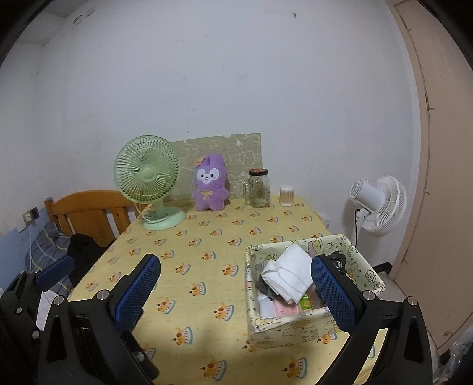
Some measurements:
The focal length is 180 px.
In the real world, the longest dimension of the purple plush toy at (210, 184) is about 0.224 m.
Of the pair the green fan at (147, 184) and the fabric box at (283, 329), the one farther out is the green fan.
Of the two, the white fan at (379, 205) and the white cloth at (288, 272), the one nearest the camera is the white cloth.
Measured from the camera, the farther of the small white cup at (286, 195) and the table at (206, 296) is the small white cup.
